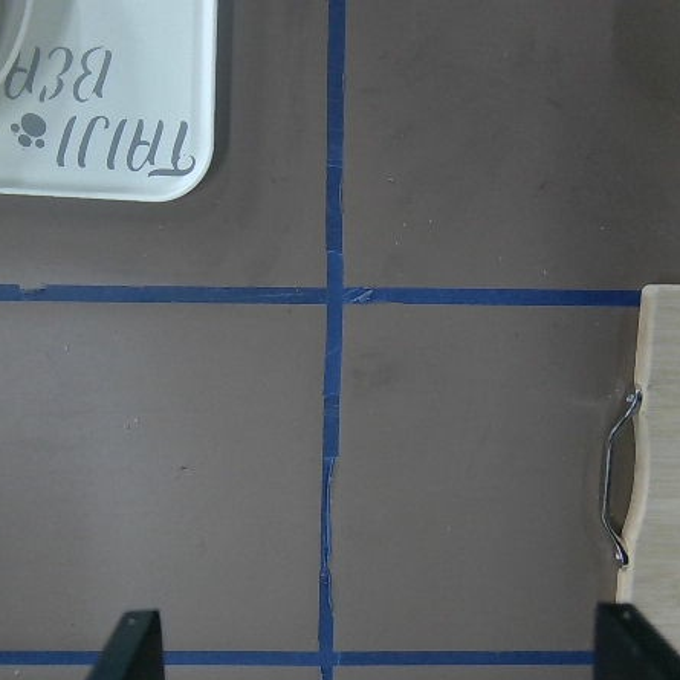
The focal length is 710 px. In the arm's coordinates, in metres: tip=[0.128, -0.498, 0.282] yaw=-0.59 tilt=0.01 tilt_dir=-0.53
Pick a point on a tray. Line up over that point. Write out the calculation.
Tray: pixel (101, 110)
Where the gripper would land: (336, 418)
Error right in the image ≈ -0.136 m
Error up in the image ≈ 0.185 m
Image right, in the arm's axes = (cos(yaw), sin(yaw)) = (cos(-0.59), sin(-0.59)) = (0.831, -0.556)
Image up, in the arm's axes = (-sin(yaw), cos(yaw)) = (0.556, 0.831)
Move = error right × image right + error up × image up = -0.136 × (0.831, -0.556) + 0.185 × (0.556, 0.831) = (-0.010, 0.229) m
Goal = tip + move = (0.128, -0.498) + (-0.010, 0.229) = (0.118, -0.269) m
Distance to move = √((-0.010)² + 0.229²) = 0.229 m
Lined up before moving (within 0.02 m)? 0.229 ≥ 0.02, so no
